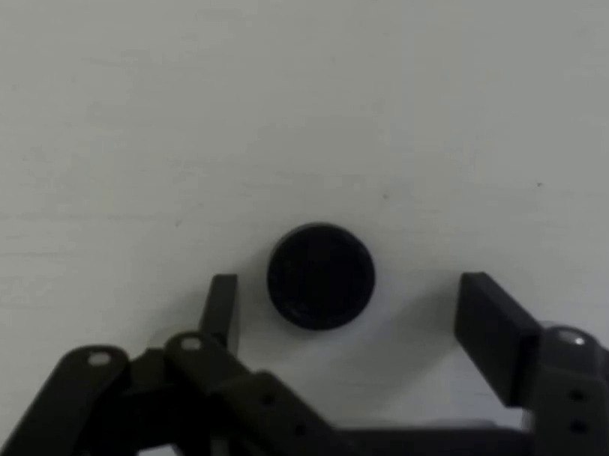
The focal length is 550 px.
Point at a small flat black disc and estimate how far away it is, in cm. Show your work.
Position in the image: (321, 275)
Opposite edges: (267, 277), (375, 277)
Apparent size = 375 - 267 = 108 px
True size: about 3.2 cm
Distance = focal length * true size / apparent size = 550 * 3.2 / 108 = 16.3 cm
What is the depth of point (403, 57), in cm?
15.7
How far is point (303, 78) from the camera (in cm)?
15.7
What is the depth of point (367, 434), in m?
0.095
